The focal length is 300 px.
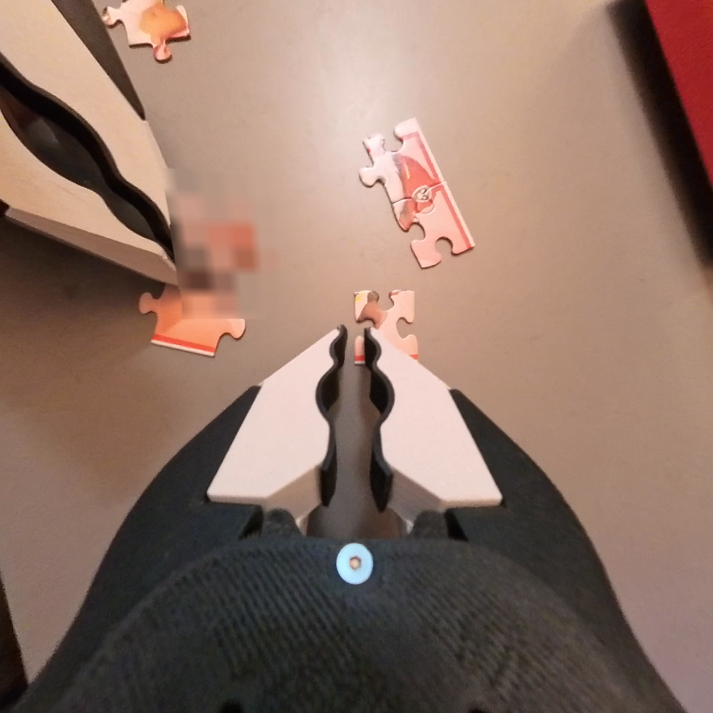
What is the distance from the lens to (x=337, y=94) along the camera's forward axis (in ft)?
0.55

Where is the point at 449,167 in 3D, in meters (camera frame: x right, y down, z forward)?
(0.053, -0.107, 0.169)

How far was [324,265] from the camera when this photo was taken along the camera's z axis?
0.16 meters

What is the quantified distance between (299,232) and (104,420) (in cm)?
13.8

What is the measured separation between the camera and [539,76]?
17.6cm

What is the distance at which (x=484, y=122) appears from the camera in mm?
172

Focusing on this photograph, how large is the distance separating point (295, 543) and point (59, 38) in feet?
0.55

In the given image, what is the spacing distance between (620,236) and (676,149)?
66 mm

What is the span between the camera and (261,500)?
0.207 feet

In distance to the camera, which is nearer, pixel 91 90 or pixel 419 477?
pixel 419 477

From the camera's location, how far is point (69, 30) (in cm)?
10.0

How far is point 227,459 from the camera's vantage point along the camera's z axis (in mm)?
72

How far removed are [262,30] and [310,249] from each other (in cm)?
12.6

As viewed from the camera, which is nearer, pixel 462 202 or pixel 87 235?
pixel 87 235

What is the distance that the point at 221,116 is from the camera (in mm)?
162

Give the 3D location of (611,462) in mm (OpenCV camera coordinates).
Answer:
(141, 59, 166)

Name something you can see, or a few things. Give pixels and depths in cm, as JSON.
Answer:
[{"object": "table", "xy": [540, 347], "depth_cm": 16.7}]

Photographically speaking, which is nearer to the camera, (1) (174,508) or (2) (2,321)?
(1) (174,508)
